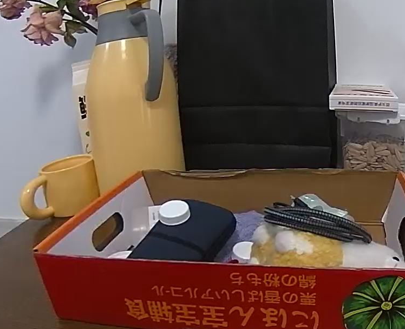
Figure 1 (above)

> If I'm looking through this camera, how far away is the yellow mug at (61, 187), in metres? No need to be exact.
0.60
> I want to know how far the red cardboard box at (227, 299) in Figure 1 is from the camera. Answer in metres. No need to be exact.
0.27
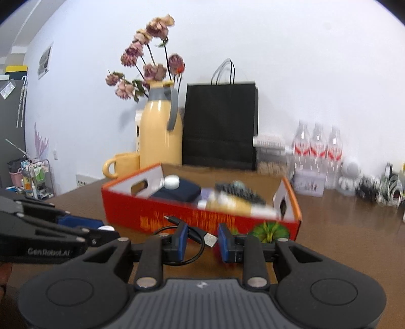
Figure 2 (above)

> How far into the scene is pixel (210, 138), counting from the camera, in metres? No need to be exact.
0.62
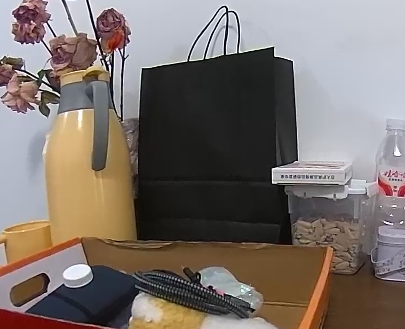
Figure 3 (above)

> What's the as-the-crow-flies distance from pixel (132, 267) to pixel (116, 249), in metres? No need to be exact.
0.03
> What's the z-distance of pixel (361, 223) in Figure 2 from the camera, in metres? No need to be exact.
0.33
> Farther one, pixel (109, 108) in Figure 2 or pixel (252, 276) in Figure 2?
pixel (109, 108) in Figure 2
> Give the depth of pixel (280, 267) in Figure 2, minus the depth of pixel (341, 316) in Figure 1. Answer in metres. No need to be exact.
-0.18
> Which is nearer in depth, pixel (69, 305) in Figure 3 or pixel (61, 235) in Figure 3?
pixel (69, 305) in Figure 3
